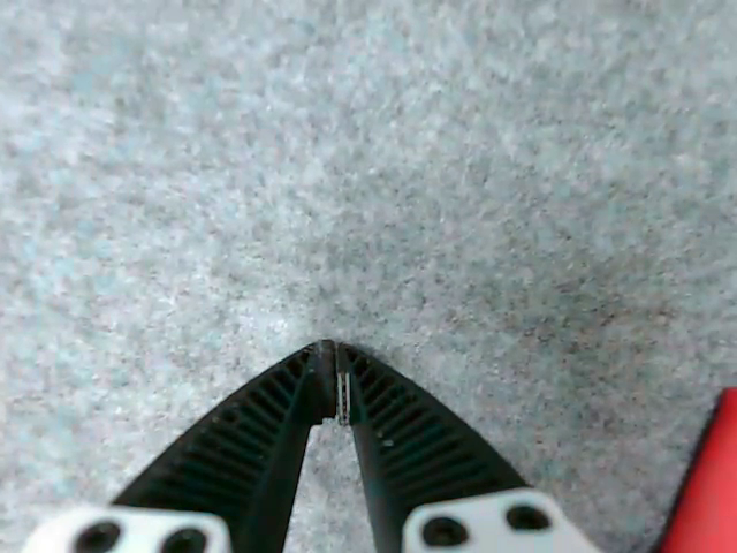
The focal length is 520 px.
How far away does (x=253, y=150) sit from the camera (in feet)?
0.350

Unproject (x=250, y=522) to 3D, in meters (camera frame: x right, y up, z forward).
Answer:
(-0.015, -0.036, 0.076)

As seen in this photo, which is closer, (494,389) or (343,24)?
(343,24)

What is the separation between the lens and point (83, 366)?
0.122 metres

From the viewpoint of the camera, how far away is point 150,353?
121mm

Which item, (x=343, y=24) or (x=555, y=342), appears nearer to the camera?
(x=343, y=24)

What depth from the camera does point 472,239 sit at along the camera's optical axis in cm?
11.3

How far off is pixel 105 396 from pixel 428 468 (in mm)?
81

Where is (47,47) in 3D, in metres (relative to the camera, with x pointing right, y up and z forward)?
(-0.059, 0.042, 0.100)

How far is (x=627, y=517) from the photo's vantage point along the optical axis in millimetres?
138

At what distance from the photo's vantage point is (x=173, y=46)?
0.330ft

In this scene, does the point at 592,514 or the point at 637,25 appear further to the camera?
the point at 592,514

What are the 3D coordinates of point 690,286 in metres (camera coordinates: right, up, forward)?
(0.075, -0.004, 0.117)

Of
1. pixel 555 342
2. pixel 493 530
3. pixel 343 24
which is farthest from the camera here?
pixel 555 342

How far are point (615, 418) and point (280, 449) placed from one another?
8.5 cm

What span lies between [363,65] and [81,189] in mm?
63

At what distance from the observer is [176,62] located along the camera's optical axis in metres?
0.101

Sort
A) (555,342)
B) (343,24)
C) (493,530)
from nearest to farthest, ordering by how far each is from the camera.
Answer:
(493,530) → (343,24) → (555,342)

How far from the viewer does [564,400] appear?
0.127 m

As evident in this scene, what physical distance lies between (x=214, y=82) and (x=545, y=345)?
9.2 centimetres

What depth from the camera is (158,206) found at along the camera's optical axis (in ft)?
0.361

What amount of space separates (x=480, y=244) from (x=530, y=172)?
0.018 meters
